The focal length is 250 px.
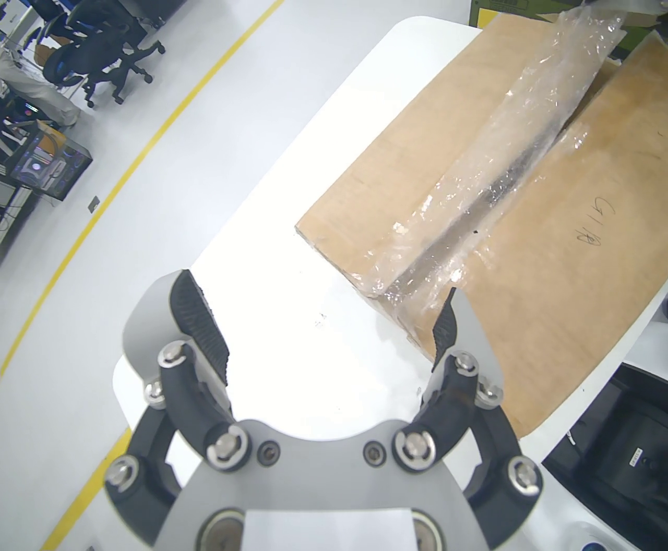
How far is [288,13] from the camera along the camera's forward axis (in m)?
1.672

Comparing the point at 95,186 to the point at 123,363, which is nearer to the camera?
the point at 123,363

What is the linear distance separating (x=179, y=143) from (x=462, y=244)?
78.97 inches

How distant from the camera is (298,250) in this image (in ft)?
1.393

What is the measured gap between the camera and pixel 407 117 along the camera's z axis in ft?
0.755

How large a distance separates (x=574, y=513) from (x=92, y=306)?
222.7cm

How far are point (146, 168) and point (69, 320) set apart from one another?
1124 mm

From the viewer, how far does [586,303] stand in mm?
152

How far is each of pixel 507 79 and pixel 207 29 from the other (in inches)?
112.59

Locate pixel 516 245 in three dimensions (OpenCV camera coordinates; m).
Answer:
(0.135, -0.023, 0.171)

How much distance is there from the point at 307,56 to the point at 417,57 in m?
1.438

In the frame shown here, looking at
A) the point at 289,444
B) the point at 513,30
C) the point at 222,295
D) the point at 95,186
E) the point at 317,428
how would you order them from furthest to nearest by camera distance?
the point at 95,186
the point at 222,295
the point at 317,428
the point at 513,30
the point at 289,444

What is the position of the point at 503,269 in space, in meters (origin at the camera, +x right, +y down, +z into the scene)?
(0.124, -0.006, 0.171)

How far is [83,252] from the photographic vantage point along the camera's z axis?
5.405ft

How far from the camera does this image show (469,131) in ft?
0.674

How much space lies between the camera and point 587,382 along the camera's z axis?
0.265 meters

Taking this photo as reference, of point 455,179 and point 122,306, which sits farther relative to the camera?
point 122,306

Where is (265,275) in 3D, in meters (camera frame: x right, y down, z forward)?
(-0.102, -0.004, 0.434)

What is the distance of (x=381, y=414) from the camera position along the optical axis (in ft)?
1.078

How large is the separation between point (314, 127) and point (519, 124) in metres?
0.376

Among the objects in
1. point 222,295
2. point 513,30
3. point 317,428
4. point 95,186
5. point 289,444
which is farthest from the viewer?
point 95,186

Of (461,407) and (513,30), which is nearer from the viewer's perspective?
(461,407)

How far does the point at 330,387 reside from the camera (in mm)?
357
